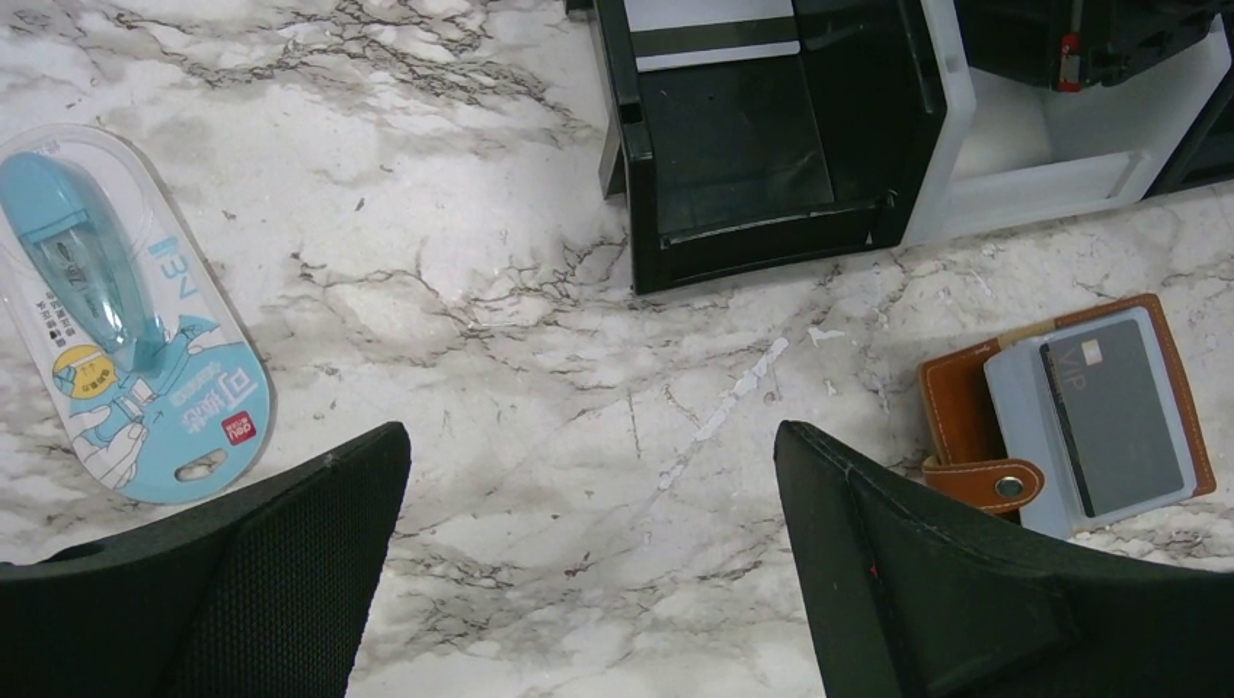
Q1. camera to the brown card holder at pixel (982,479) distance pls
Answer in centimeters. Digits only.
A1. 24.5

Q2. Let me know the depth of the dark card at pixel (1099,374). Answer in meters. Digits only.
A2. 0.299

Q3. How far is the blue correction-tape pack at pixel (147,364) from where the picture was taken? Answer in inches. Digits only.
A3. 10.2

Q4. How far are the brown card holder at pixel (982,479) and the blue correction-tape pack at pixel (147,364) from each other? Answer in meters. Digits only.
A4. 0.342

